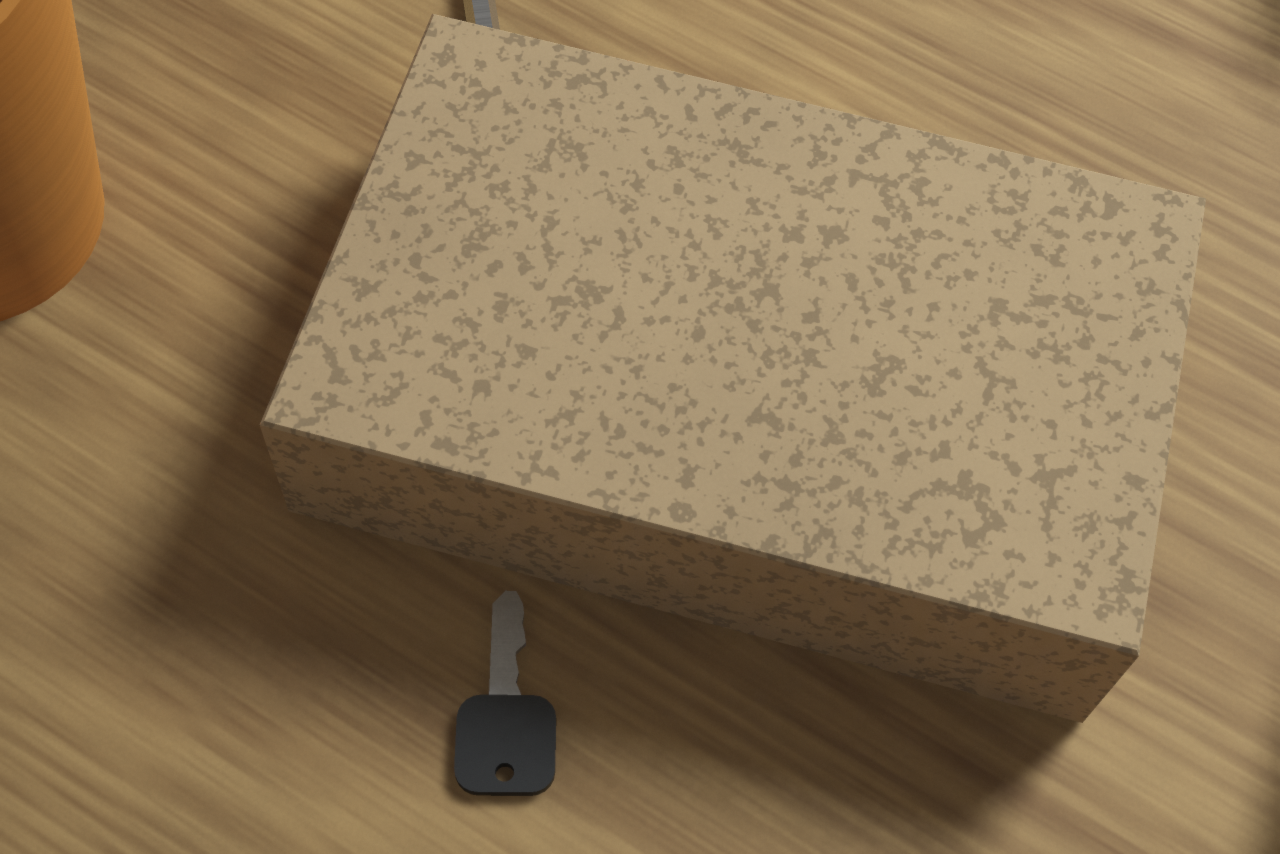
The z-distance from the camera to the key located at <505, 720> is 37 cm.
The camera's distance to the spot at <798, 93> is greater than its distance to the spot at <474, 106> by 6 cm.
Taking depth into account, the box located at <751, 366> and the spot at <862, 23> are 14 cm apart.
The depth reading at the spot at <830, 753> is 37 cm.
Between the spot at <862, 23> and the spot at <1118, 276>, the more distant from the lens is the spot at <862, 23>.
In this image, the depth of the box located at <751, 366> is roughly 37 cm.
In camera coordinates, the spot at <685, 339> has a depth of 37 cm.
